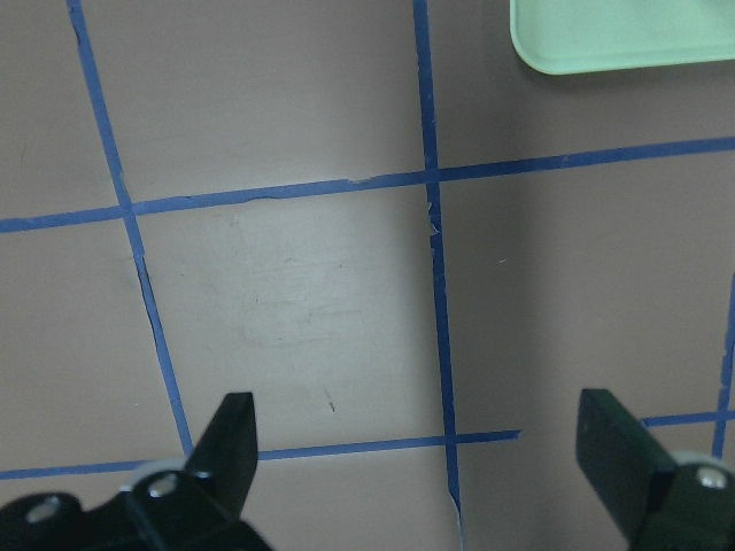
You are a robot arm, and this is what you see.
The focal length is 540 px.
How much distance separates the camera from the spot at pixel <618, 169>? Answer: Maybe 39.9cm.
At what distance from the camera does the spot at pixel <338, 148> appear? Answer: Estimated at 39.7cm.
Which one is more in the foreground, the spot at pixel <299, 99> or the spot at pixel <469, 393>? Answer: The spot at pixel <299, 99>, I think.
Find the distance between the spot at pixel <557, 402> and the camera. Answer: About 46.4cm.
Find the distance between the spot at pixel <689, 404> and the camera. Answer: It's roughly 46.3cm from the lens.
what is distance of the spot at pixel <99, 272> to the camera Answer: The depth is 43.1cm.
